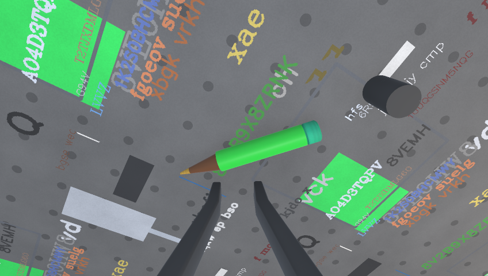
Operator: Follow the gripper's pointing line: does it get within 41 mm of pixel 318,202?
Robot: no
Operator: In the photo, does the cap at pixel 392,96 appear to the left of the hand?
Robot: no
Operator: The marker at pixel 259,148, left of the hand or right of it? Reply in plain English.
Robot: The marker at pixel 259,148 lies to the gripper's right.
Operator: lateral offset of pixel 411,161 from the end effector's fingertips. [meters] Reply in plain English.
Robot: Lining my fingers up with pixel 411,161 takes a sideways move of 0.119 m to the right.
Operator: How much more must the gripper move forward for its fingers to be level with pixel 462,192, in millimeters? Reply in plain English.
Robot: In the pointing direction, the distance still to close between the jaws and pixel 462,192 is 7 mm.
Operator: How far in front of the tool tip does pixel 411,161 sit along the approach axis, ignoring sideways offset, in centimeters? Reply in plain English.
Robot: Along the tool axis, pixel 411,161 sits beyond the tool tip by 0.5 cm.
